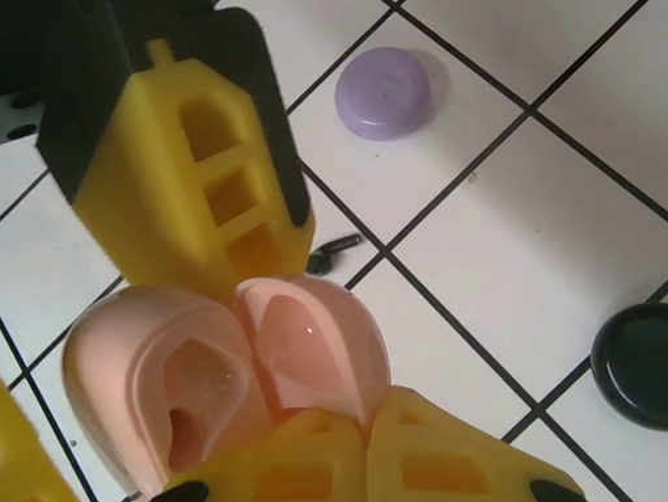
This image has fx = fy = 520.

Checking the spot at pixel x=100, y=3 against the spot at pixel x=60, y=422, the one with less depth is the spot at pixel x=100, y=3.
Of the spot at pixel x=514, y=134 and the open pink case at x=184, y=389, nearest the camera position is the open pink case at x=184, y=389.
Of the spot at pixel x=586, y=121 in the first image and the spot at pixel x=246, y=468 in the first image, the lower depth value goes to the spot at pixel x=246, y=468 in the first image.
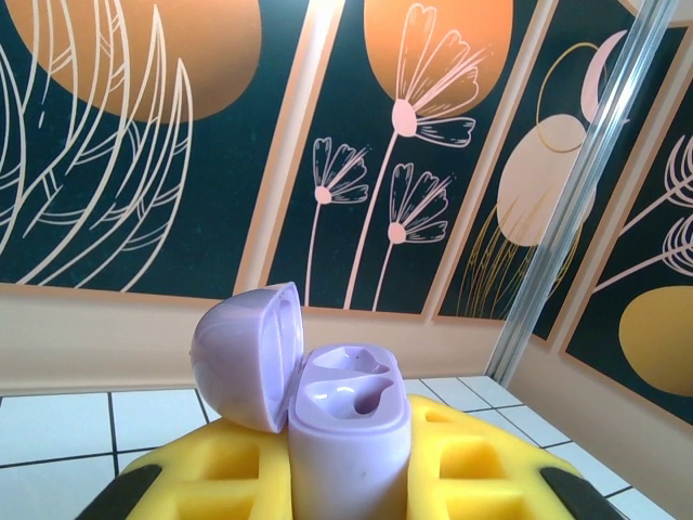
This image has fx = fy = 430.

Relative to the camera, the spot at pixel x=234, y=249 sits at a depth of 0.55m.
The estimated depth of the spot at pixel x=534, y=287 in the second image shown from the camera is 0.88m.
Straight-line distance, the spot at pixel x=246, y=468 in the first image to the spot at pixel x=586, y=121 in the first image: 0.23m.
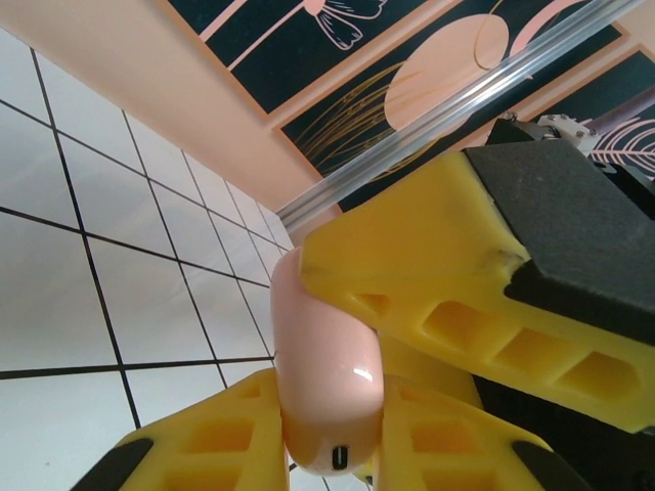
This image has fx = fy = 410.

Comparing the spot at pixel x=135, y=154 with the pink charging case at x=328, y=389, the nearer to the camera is the pink charging case at x=328, y=389.
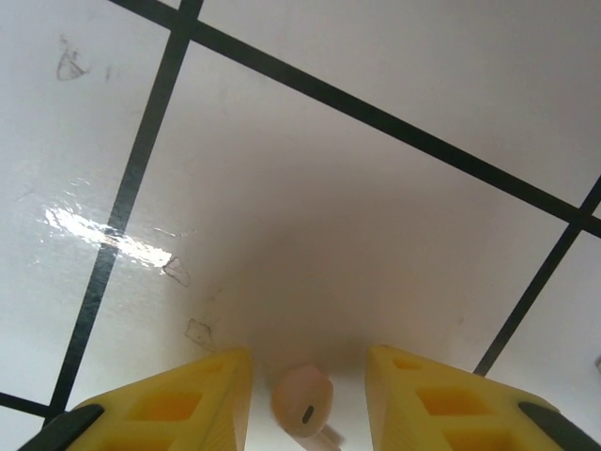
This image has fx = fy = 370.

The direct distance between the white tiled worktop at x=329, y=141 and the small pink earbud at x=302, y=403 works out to 0.06m.
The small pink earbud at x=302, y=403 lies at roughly 0.09m from the camera.
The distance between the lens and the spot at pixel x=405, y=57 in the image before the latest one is 0.64m.
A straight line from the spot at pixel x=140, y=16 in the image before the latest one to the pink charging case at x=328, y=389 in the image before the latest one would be 0.46m long.
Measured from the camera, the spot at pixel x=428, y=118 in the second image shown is 0.62m away.
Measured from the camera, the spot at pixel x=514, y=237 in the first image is 0.24m away.
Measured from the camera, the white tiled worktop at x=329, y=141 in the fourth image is 0.08m away.
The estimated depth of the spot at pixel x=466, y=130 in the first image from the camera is 0.26m.
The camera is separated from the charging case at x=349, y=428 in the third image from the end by 0.06m.
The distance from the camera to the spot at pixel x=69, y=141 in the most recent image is 0.08m.
